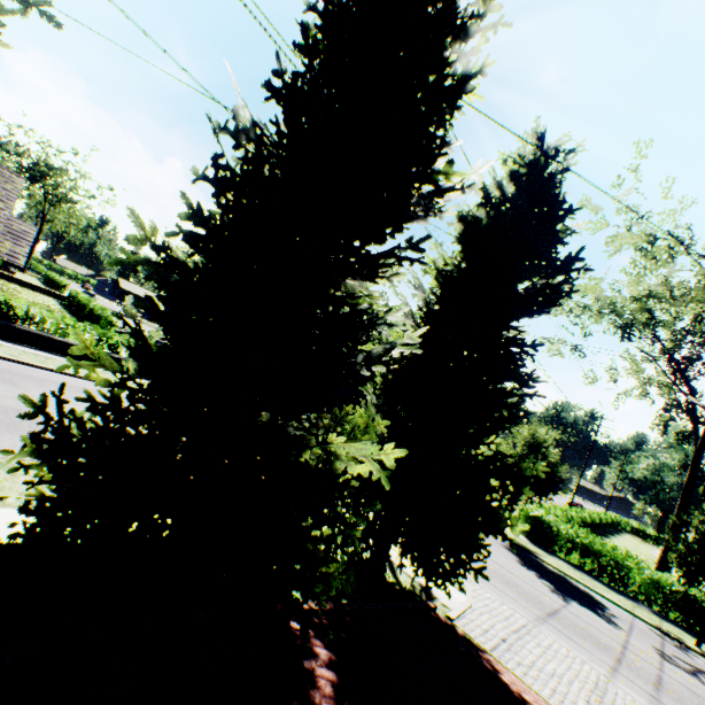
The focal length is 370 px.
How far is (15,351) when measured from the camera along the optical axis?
14.9 m

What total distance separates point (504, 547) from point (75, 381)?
20.6 meters

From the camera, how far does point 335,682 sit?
4425 mm

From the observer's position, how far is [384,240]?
515 centimetres

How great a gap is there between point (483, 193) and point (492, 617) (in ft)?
36.2

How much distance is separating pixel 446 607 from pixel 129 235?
10.4 meters

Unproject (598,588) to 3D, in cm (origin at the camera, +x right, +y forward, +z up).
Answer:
(1147, 1727, -1097)

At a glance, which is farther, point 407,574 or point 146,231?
point 407,574

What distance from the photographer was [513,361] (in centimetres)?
895

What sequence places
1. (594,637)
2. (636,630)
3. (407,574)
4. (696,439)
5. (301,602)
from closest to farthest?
(301,602)
(407,574)
(594,637)
(636,630)
(696,439)

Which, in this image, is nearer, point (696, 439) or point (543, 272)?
point (543, 272)

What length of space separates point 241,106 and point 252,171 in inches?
41.1

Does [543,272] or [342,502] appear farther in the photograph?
[543,272]

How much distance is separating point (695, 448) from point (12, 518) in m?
29.1

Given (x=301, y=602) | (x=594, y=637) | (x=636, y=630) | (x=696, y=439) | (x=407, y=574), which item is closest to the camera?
(x=301, y=602)

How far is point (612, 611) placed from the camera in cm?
1505

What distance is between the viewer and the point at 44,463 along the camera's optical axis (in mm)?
3692

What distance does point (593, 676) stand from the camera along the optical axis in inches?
354

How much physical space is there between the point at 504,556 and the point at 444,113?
17.2 meters

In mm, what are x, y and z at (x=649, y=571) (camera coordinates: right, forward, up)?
(14580, 18241, -10721)

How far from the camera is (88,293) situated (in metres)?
58.6

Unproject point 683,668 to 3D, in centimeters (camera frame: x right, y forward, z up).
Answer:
(1083, 1216, -1032)

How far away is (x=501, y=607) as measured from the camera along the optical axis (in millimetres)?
10625
